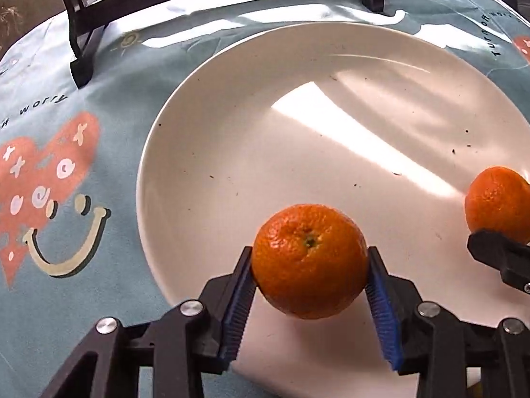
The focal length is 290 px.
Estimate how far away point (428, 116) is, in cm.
20.3
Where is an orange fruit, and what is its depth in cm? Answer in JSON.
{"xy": [310, 253], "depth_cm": 9.7}
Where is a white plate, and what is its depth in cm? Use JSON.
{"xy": [374, 123], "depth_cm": 19.6}
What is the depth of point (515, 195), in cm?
12.0
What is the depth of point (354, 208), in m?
0.16
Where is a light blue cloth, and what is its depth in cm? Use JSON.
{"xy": [159, 48], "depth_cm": 23.3}
